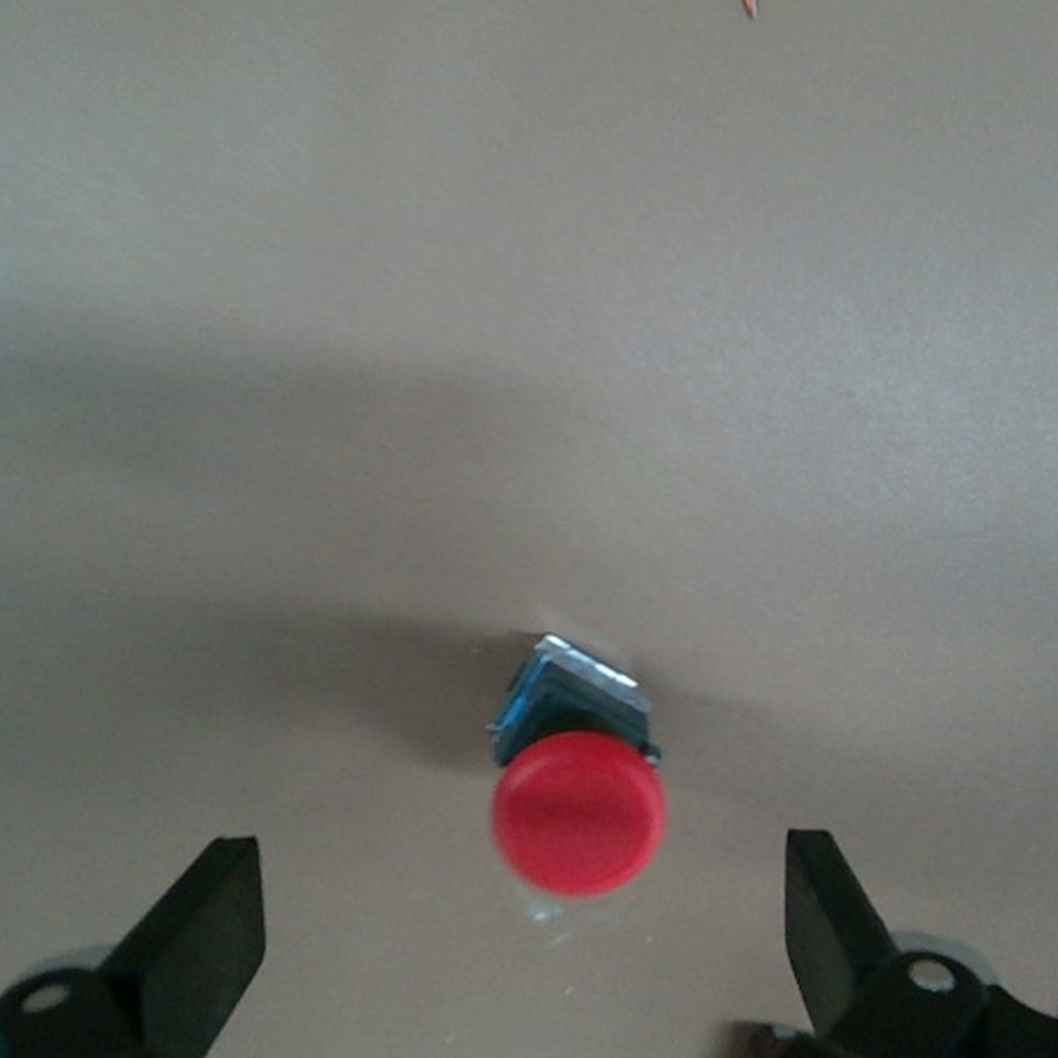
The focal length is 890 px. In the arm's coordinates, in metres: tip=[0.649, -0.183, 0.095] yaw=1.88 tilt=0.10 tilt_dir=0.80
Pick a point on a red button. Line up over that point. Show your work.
Red button: at (578, 811)
Going straight down, the gripper lands at: (530, 783)
Error right in the image ≈ 0.011 m
Error up in the image ≈ -0.007 m
Image right, in the arm's axes = (cos(yaw), sin(yaw)) = (cos(1.88), sin(1.88)) = (-0.304, 0.953)
Image up, in the arm's axes = (-sin(yaw), cos(yaw)) = (-0.953, -0.304)
Move = error right × image right + error up × image up = 0.011 × (-0.304, 0.953) + (-0.007) × (-0.953, -0.304) = (0.003, 0.013) m
Goal = tip + move = (0.649, -0.183) + (0.003, 0.013) = (0.652, -0.170) m
Length of the move = √(0.003² + 0.013²) = 0.013 m
Lined up to begin with (within 0.02 m)? 0.013 < 0.02, so yes
